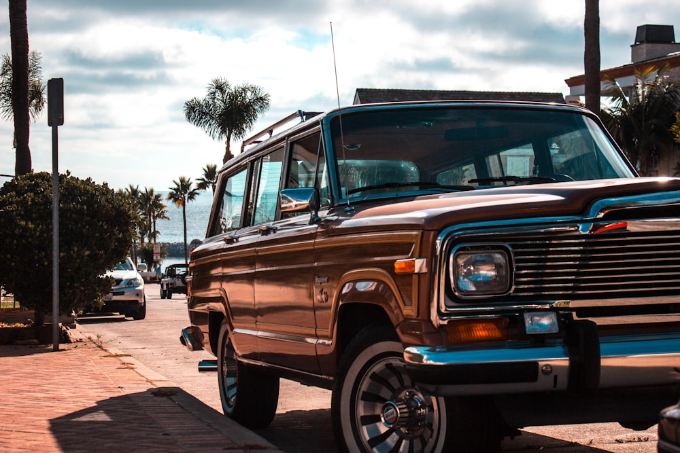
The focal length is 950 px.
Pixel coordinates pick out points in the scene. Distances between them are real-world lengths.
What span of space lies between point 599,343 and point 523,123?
221cm

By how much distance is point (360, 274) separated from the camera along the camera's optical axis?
4820mm

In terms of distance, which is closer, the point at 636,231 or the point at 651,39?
the point at 636,231

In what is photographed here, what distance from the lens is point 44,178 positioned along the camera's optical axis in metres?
15.1

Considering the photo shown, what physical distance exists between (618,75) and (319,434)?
38930mm

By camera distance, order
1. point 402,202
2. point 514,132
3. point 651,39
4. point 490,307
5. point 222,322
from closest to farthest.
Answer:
point 490,307, point 402,202, point 514,132, point 222,322, point 651,39

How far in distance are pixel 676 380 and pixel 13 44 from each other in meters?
17.1

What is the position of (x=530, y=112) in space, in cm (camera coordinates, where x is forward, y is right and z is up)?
(608, 122, 73)

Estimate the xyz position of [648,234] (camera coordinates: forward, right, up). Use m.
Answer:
(4.23, 1.37, -0.04)

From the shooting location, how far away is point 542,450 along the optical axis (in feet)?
20.3

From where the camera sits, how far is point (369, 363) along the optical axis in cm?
474

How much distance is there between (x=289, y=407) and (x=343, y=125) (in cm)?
364

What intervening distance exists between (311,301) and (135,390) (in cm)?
374

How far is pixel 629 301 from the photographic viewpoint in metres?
4.23

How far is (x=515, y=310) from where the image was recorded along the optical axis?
4168 millimetres

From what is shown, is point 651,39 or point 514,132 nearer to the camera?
point 514,132

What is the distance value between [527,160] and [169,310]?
22.7m

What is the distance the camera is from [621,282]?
4.24 metres

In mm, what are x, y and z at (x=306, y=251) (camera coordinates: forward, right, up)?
(5676, -200, -150)

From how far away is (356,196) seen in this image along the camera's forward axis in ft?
18.2

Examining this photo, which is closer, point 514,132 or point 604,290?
point 604,290

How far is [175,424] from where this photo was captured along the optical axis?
22.3 ft

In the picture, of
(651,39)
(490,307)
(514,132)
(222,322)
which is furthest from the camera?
(651,39)
